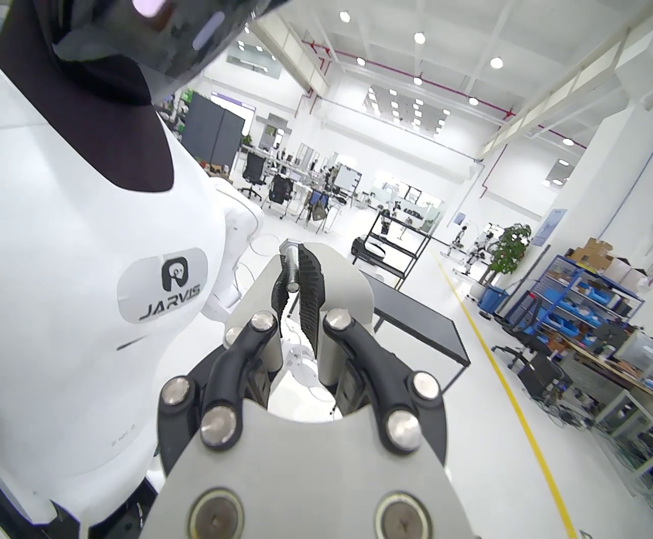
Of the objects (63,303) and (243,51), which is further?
(243,51)

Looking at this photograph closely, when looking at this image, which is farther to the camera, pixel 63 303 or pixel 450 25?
pixel 450 25

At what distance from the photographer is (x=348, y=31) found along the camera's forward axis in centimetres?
557.7

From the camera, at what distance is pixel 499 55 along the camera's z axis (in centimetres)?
427.2

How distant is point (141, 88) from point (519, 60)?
21.631ft

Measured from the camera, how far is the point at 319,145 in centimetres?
705.9

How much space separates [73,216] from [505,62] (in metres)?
6.810

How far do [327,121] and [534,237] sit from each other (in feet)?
18.841

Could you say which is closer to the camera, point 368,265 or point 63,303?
point 63,303

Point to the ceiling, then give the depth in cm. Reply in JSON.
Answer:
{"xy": [408, 76], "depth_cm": 624.9}

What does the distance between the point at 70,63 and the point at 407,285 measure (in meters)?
4.681

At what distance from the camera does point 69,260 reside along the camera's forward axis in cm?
17.0

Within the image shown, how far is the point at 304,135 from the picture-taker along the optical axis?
23.006 ft

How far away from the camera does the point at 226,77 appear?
6695 mm

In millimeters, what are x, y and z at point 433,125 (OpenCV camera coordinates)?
(3264, -3649, 6612)

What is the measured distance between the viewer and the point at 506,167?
6.293 meters

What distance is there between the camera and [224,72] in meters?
6.673

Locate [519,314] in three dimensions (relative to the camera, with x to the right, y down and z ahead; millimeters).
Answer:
(3705, 1028, 4249)
